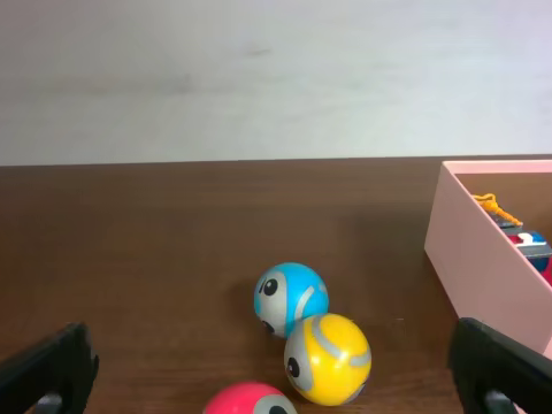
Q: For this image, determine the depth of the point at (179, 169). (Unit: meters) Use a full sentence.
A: The distance from the camera to the point at (179, 169) is 0.603 m.
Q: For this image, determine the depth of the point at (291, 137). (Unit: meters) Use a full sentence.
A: The distance from the camera to the point at (291, 137) is 0.611 m.
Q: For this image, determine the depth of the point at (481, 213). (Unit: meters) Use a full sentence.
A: The distance from the camera to the point at (481, 213) is 0.280 m.
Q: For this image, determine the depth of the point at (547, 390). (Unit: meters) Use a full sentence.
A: The distance from the camera to the point at (547, 390) is 0.062 m.
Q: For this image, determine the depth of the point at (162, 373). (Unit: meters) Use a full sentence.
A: The distance from the camera to the point at (162, 373) is 0.281 m.
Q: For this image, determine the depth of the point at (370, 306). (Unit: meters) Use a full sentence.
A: The distance from the camera to the point at (370, 306) is 0.334 m.
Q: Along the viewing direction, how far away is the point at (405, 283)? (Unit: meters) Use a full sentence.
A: From the lens, the point at (405, 283) is about 0.358 m away.
